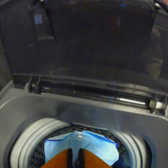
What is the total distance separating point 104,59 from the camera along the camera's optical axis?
0.166m

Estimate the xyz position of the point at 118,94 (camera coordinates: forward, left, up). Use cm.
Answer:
(19.4, -6.1, -2.0)

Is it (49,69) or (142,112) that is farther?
(49,69)

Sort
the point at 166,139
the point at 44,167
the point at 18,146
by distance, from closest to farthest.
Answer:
the point at 44,167 → the point at 166,139 → the point at 18,146

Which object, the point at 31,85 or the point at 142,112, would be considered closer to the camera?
the point at 142,112

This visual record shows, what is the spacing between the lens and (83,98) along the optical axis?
0.654 feet

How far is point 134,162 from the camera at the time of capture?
15.6 cm

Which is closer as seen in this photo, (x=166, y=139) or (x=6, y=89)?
(x=166, y=139)

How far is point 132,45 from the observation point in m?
0.143

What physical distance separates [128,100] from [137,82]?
41mm

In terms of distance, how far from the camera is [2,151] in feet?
0.446

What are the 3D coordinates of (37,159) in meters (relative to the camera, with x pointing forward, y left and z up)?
(0.162, 0.091, -0.162)

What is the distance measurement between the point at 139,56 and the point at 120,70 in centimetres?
3.9

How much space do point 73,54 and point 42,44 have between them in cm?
5.5

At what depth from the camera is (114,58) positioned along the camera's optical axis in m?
0.162

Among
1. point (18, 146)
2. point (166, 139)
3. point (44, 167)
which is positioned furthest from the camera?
point (18, 146)

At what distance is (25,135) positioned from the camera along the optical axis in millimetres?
193

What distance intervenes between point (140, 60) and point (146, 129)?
0.145 metres

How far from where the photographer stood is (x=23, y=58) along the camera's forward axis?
0.193m

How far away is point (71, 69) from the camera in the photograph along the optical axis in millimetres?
187

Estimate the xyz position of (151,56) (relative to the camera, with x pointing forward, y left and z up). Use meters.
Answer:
(0.144, -0.098, 0.052)

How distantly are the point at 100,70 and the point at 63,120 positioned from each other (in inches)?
5.51

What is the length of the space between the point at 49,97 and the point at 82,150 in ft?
0.412
